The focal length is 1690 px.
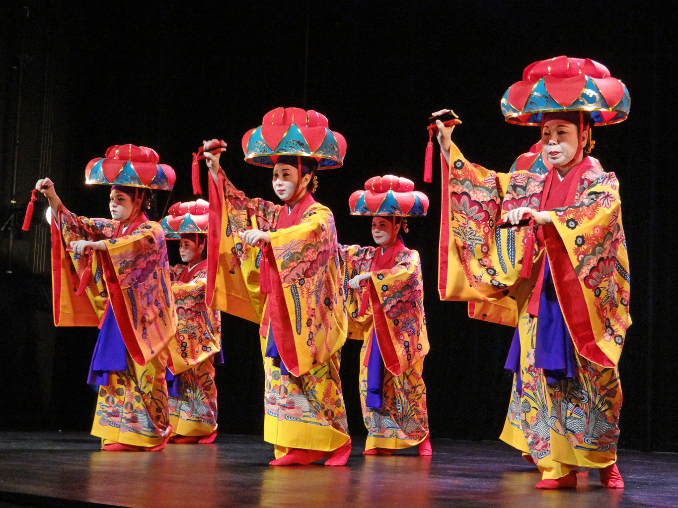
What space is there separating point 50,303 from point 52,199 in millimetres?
4446

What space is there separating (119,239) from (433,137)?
3.86 metres

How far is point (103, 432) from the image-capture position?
9144 mm

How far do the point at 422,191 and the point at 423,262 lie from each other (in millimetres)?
549

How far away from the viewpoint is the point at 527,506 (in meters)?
5.56

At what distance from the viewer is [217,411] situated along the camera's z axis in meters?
13.5

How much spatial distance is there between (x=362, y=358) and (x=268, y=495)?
4.78 metres

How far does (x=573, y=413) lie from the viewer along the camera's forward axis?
638 cm

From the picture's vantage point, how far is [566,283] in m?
6.26

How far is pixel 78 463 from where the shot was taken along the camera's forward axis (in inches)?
309

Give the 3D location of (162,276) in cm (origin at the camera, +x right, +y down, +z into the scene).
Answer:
(-101, 13, 964)

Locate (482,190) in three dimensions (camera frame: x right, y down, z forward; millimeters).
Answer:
(582, -257, 6862)

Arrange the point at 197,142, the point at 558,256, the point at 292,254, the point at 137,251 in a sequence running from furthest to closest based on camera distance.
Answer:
the point at 197,142 → the point at 137,251 → the point at 292,254 → the point at 558,256

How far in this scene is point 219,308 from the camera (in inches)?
325

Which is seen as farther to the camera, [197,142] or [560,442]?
[197,142]

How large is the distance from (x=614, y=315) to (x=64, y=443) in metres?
4.88

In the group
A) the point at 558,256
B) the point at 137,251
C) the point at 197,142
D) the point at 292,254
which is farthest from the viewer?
the point at 197,142

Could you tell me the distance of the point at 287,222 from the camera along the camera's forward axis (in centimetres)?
824

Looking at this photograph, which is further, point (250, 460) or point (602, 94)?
point (250, 460)

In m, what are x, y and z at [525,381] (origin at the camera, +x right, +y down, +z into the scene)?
(0.81, 0.55, 7.31)

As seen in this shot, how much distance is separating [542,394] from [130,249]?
3231mm

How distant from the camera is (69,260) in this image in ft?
31.3

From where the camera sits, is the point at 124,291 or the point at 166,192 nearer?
the point at 124,291
